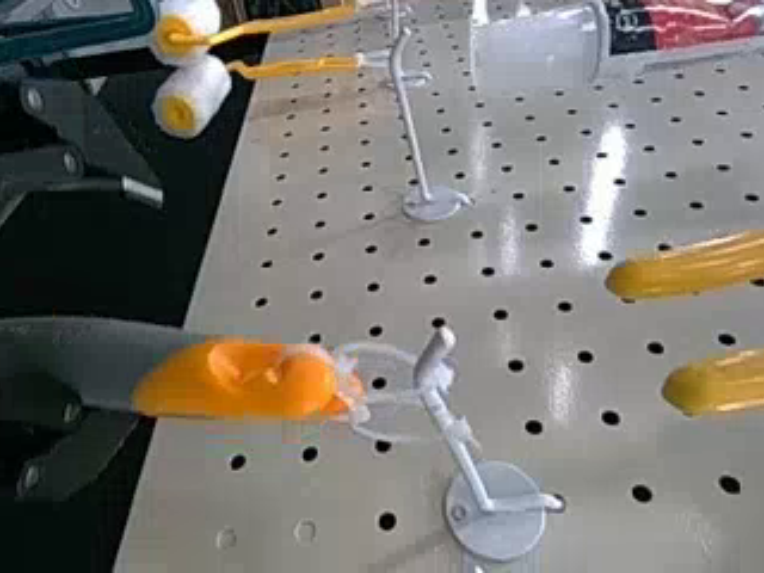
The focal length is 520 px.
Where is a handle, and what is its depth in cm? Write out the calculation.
Position in the image: (717, 263)
Edges: (737, 234), (746, 281)
Span in pixels = sqrt((746 - 737)^2 + (281 - 234)^2) = 48 px
Real span ≈ 1.3 cm
Depth = focal length * real span / span in pixels = 520 * 1.3 / 48 = 14.1 cm
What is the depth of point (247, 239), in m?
0.305
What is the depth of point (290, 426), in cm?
21.4
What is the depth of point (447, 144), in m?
0.354
